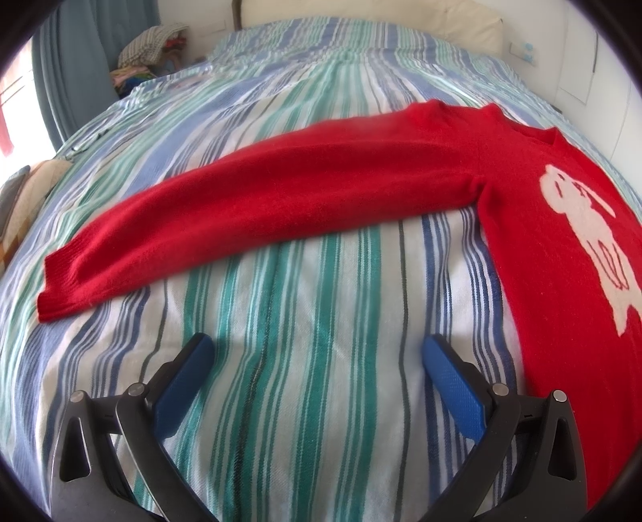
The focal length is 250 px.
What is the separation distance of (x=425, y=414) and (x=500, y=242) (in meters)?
0.10

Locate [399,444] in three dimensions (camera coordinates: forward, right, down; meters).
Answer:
(0.063, 0.028, 0.060)

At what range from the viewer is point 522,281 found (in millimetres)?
95

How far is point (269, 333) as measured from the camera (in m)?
0.09

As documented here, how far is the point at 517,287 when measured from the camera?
0.09 m

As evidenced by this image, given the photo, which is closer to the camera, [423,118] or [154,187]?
[154,187]

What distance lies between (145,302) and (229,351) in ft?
0.18

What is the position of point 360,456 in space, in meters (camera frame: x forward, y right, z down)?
(0.062, 0.014, 0.062)

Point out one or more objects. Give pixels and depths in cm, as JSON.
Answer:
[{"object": "red knitted long-sleeved sweater", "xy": [321, 193], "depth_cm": 12.6}]

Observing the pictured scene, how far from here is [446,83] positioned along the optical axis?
34.6 centimetres

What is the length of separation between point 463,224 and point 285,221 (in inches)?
3.84

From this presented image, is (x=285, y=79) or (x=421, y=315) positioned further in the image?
(x=285, y=79)

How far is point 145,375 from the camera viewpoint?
7.7 cm

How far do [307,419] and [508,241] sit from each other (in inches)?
5.30

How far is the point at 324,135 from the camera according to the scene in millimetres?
161

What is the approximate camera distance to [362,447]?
0.210 ft

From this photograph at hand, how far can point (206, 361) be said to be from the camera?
0.268ft

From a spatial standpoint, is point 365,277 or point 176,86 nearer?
point 365,277
